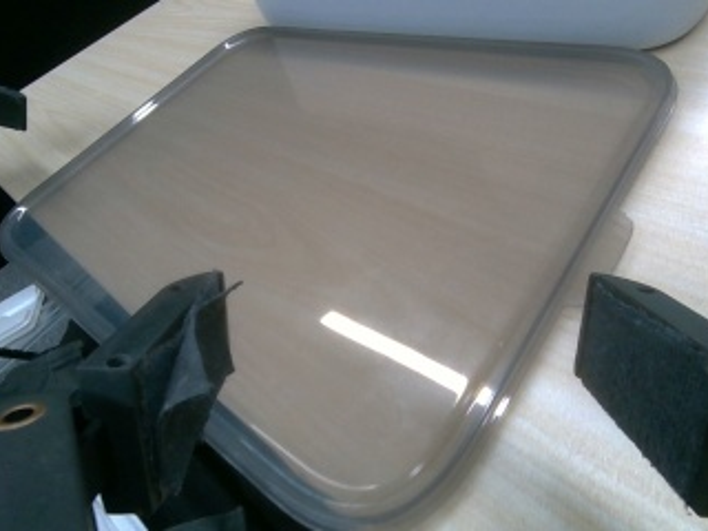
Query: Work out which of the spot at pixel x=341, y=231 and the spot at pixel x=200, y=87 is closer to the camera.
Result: spot at pixel x=341, y=231
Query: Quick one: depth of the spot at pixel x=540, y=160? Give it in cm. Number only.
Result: 20
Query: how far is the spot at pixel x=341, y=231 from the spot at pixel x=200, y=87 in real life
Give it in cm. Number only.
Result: 20
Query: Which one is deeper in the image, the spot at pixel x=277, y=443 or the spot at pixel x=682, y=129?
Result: spot at pixel x=682, y=129
